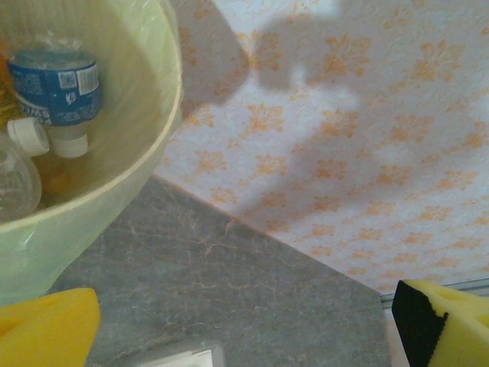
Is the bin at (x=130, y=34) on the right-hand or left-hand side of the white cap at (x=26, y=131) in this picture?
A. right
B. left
A
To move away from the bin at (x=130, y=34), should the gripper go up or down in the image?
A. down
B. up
A
